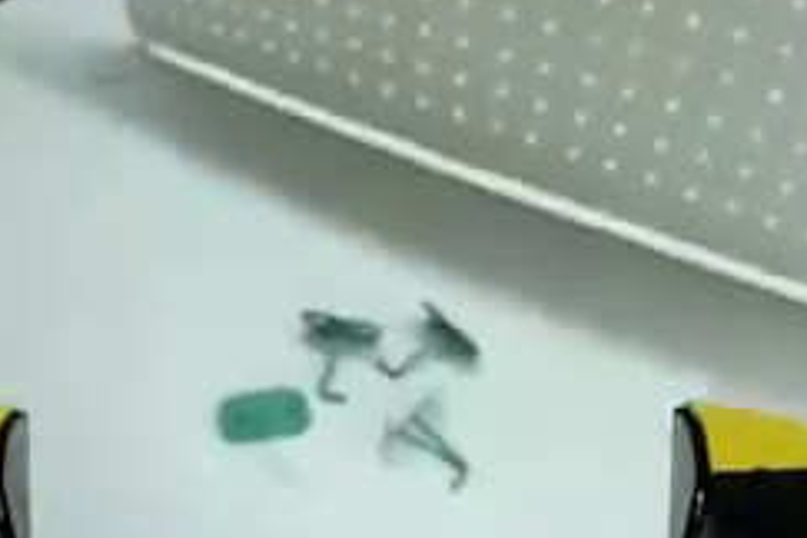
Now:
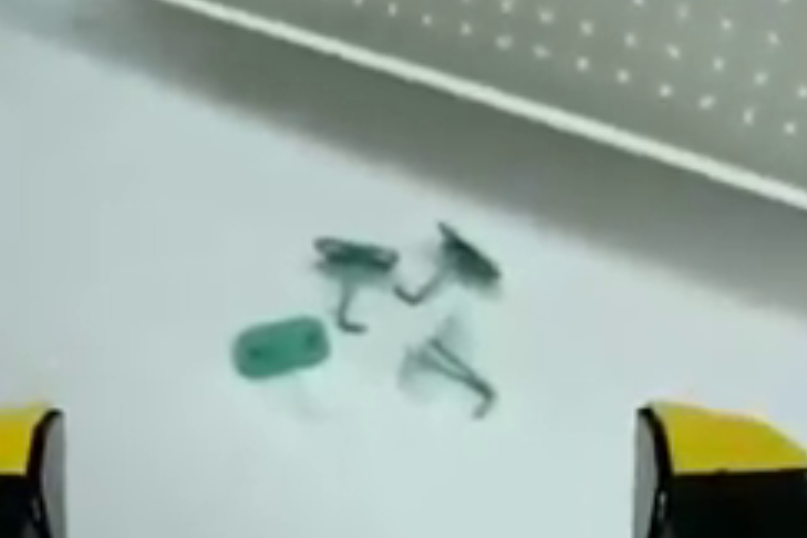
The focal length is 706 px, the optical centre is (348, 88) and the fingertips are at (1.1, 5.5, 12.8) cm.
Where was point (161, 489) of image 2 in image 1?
out of view
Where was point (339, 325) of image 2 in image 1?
[321, 395]
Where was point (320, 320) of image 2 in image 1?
[302, 391]
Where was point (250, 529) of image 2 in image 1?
out of view
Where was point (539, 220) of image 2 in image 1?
[521, 302]
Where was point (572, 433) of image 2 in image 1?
[544, 507]
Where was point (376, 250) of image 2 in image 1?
[361, 325]
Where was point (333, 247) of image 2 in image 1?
[319, 319]
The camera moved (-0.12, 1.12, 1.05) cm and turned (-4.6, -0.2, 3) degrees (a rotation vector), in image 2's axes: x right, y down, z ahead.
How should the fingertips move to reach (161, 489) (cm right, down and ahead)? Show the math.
Same point in image 1: out of view, so can't triangulate
Depth by eye ~ 26.1 cm
Right of the camera ~ -8.1 cm
Down from the camera ~ 17.3 cm
Offset = (right, down, depth) - fingertips = (-8.1, 17.3, 26.1) - (1.1, 5.5, 12.8) = (-9.2, 11.8, 13.3) cm
Between the fingers? no
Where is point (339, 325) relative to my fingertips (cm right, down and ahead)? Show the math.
Same point in image 1: (321, 395)
Lens distortion: too large to triangulate
Depth by eye ~ 32.7 cm
Right of the camera ~ -0.4 cm
Down from the camera ~ 11.4 cm
Offset = (right, down, depth) - fingertips = (-0.4, 11.4, 32.7) - (1.1, 5.5, 12.8) = (-1.5, 5.9, 19.9) cm
Between the fingers? no
